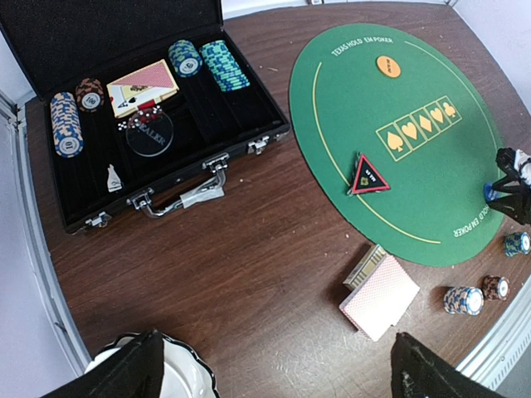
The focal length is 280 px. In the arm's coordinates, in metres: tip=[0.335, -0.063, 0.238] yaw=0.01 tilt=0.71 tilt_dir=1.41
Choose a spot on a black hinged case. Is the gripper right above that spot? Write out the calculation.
Black hinged case: at (63, 41)
Going straight down, the gripper lands at: (246, 304)
Gap right in the image ≈ -0.265 m
Gap up in the image ≈ 0.304 m
Image right, in the arm's axes = (cos(yaw), sin(yaw)) = (cos(0.01), sin(0.01)) = (1.000, 0.010)
Image up, in the arm's axes = (-sin(yaw), cos(yaw)) = (-0.010, 1.000)
Move = gap right × image right + gap up × image up = -0.265 × (1.000, 0.010) + 0.304 × (-0.010, 1.000) = (-0.268, 0.301) m
Target = tip + move = (0.335, -0.063) + (-0.268, 0.301) = (0.067, 0.238) m
Length of the move = √((-0.268)² + 0.301²) = 0.403 m
Lined up (within 0.02 m)? 0.403 ≥ 0.02, so no
